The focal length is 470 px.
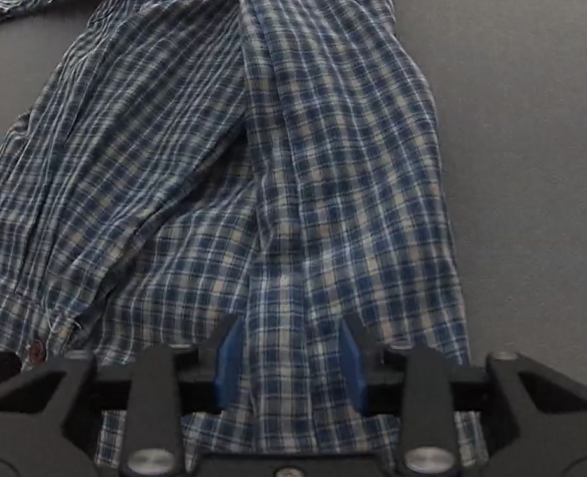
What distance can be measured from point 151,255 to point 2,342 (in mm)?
96

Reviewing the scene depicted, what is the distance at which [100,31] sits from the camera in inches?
12.87

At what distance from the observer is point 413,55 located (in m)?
0.280

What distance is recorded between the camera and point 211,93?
266 millimetres

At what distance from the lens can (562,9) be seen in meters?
0.291

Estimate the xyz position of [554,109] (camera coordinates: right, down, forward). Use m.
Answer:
(0.155, -0.074, 0.241)

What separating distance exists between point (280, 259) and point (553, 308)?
0.410ft

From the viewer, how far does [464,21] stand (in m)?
0.294

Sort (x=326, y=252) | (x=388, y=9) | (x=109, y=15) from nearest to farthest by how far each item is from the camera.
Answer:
(x=326, y=252) < (x=388, y=9) < (x=109, y=15)

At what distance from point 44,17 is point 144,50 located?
242 mm

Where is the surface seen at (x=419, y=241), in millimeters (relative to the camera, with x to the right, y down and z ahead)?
(53, 2, 193)

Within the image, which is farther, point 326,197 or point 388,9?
point 388,9

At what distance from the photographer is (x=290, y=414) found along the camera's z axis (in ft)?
0.561

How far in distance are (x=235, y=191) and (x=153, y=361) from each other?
15.9cm

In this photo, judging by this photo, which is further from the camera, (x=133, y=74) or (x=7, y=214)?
(x=133, y=74)

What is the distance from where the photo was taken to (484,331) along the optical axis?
0.611 ft

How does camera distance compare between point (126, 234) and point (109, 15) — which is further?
point (109, 15)

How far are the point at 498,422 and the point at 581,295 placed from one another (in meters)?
0.144

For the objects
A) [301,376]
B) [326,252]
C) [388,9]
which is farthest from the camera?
[388,9]

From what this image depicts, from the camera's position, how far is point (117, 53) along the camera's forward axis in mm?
273

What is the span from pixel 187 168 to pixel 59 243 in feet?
0.261

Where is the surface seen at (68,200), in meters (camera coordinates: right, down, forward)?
(-0.120, -0.019, 0.232)

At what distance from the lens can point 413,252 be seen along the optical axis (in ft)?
0.631
